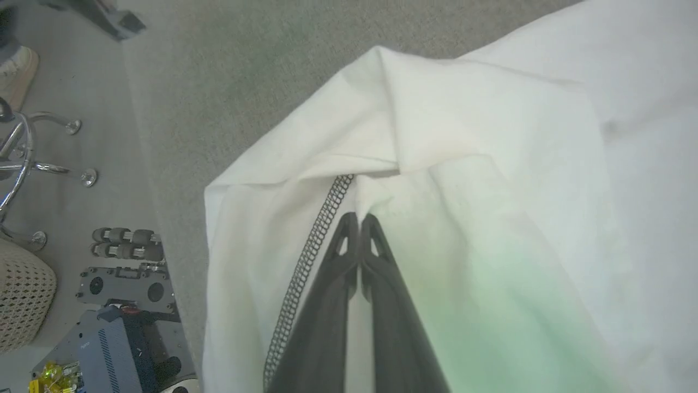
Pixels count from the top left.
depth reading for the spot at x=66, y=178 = 36.7 inches
